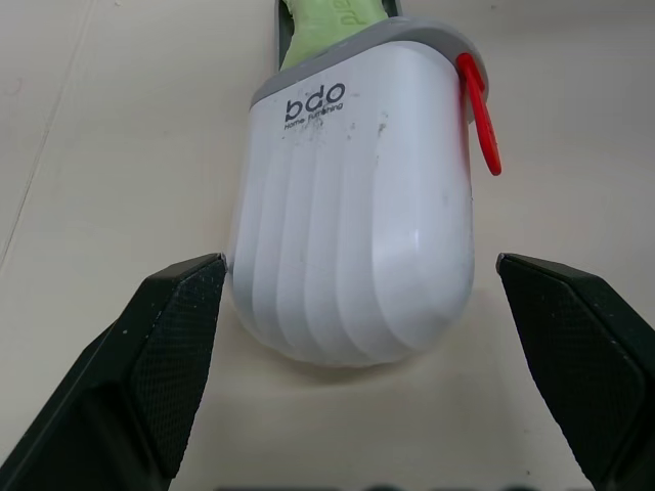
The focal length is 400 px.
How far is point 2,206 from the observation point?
0.160 meters

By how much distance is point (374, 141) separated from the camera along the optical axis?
0.091 meters

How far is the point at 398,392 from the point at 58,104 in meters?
0.191

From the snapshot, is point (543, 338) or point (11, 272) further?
point (11, 272)

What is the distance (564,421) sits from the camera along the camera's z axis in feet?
0.245

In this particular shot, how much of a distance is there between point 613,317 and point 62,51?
9.56 inches

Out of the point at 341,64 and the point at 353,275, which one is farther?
the point at 341,64

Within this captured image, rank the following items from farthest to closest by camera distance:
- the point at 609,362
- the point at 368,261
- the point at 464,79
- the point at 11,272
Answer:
the point at 11,272 → the point at 464,79 → the point at 368,261 → the point at 609,362

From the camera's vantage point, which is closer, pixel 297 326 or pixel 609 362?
pixel 609 362

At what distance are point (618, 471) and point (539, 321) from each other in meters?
0.027

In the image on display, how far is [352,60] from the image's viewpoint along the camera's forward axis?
102 millimetres

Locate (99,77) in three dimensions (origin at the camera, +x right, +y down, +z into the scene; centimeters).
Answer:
(-10.6, -7.7, 18.3)

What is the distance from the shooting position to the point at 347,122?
3.80 inches

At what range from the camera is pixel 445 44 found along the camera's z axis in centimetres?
9.9

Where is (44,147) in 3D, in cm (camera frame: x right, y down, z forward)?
(-12.2, -4.2, 17.0)

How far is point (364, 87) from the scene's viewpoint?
0.097 metres

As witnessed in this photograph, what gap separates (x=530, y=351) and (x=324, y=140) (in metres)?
0.066

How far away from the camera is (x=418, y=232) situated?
0.082 metres

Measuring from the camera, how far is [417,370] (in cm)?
9.0

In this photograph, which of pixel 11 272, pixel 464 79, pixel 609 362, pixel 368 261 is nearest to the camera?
pixel 609 362

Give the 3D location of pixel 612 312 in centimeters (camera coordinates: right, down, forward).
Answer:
(4.6, 1.1, 6.5)
